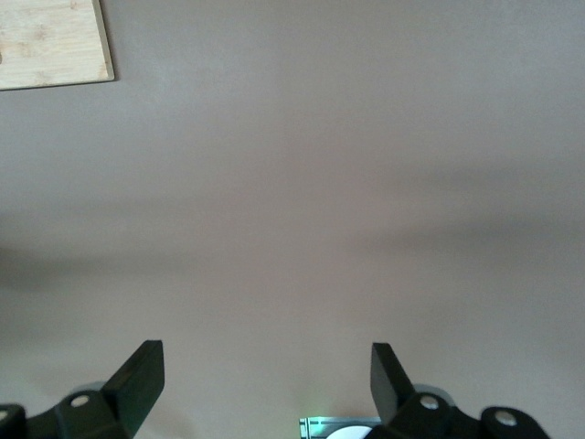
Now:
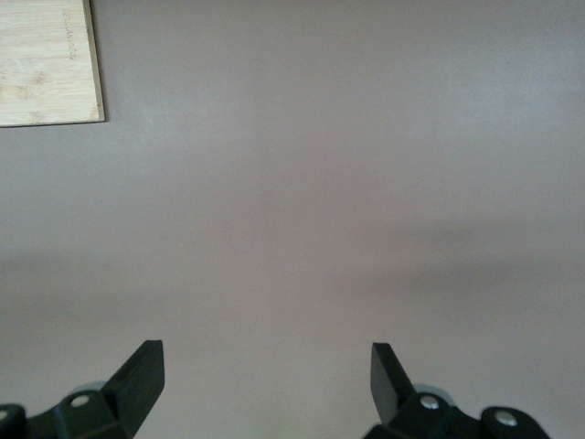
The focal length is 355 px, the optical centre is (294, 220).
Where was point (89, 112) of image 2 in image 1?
[97, 71]
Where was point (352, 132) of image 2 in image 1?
[388, 84]
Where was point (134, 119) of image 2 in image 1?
[146, 76]
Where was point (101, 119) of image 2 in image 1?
[111, 78]
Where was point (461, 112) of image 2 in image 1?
[517, 56]
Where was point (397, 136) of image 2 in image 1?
[439, 88]
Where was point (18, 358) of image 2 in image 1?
[53, 323]
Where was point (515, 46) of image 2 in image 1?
out of view
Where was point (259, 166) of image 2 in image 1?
[283, 127]
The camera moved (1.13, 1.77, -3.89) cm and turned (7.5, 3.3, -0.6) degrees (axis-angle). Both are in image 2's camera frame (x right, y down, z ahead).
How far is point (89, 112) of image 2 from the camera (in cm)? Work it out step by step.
Match in image 1: (97, 71)
Lens distortion: small
Corrected for the turn = (97, 71) rotated by (-7.5, -3.3, 0.6) degrees = (81, 117)
Shift in x = 81 - 89 = -8 px, too small to triangulate
Depth ~ 53.1 cm
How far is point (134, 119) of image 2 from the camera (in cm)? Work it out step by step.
Match in image 1: (146, 76)
Lens distortion: small
Corrected for the turn = (146, 76) rotated by (-7.5, -3.3, 0.6) degrees = (130, 123)
Shift in x = 130 - 134 = -4 px, too small to triangulate
Depth ~ 54.5 cm
